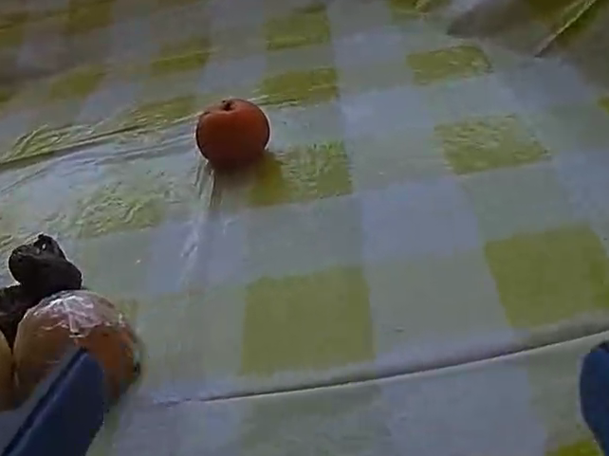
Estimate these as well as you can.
Does the lone orange at <234, 131> fit in 30mm of space side to side? -> no
Guess how far the lone orange at <234, 131> is from the lens. I need it in millimetres. -> Around 346mm.
